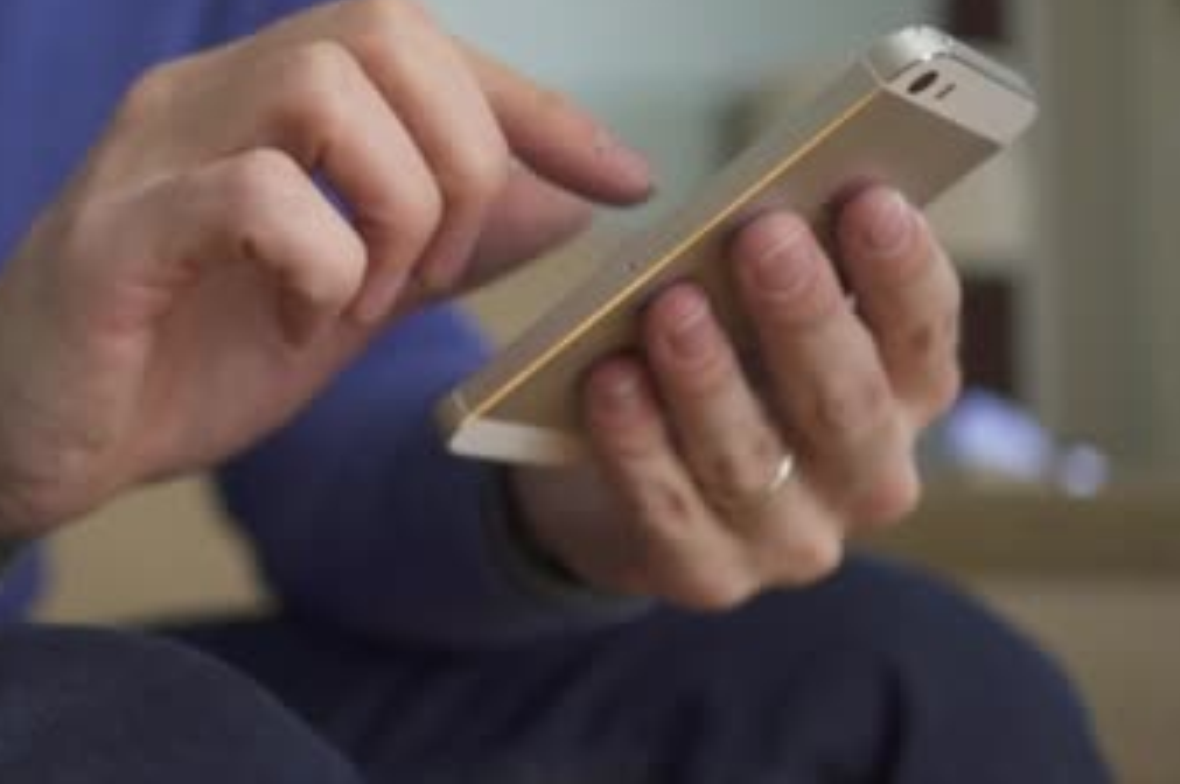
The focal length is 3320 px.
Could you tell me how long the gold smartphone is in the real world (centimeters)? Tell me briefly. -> The overall length of the gold smartphone works out to 13.1 cm.
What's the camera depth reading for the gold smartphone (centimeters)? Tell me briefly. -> From where the picture was taken, the gold smartphone is about 64.1 cm away.
